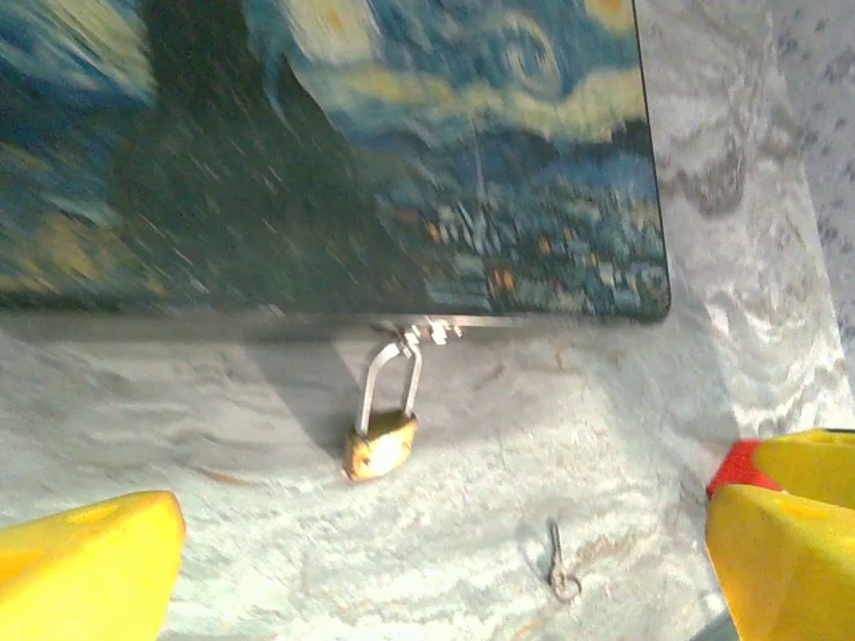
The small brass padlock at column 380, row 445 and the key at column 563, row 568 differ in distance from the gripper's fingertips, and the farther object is the key.
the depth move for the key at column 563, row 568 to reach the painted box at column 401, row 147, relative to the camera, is closer
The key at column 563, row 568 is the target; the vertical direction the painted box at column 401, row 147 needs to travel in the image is down.
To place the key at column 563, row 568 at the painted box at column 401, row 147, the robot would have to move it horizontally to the left in the image.
